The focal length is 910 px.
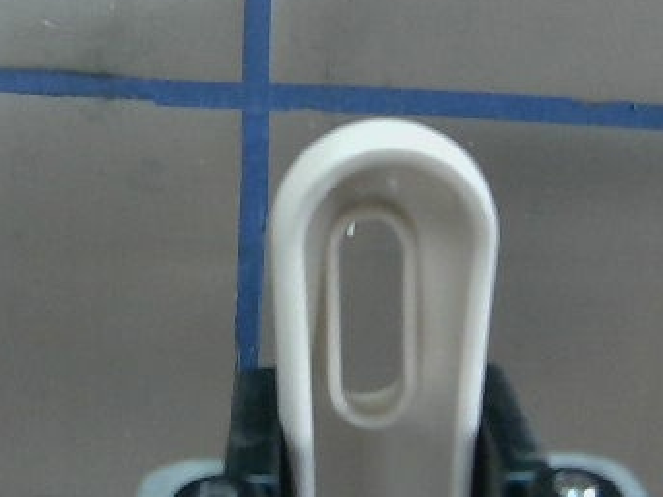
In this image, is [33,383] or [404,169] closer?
[404,169]

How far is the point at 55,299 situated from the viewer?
1.152 ft

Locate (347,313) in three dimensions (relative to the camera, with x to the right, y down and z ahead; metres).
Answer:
(0.006, 0.026, 0.362)

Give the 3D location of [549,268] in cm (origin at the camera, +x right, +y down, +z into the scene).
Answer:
(8.6, 0.8, 36.3)

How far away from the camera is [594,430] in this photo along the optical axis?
1.261 feet

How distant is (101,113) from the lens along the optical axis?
1.092ft

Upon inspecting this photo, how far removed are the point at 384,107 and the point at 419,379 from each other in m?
0.20

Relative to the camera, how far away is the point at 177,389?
0.36 metres

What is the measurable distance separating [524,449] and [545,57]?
0.24m

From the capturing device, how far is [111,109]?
33.3cm

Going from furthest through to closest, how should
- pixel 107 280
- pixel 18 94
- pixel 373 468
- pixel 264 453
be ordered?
1. pixel 107 280
2. pixel 18 94
3. pixel 373 468
4. pixel 264 453

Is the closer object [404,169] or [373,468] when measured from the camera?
[404,169]

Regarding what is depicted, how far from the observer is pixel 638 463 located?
15.36 inches

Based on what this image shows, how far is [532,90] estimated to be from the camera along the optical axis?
343mm

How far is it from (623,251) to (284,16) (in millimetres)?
162

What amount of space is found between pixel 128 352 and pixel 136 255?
0.04 m

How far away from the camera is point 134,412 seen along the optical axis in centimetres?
36.7

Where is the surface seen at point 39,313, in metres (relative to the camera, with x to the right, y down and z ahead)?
(-0.113, 0.025, 0.352)

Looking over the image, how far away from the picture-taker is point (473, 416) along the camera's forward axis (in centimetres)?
14.2

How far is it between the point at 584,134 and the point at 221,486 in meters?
0.27

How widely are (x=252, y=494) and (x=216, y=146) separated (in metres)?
0.24

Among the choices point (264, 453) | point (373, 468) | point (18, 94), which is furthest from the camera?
point (18, 94)
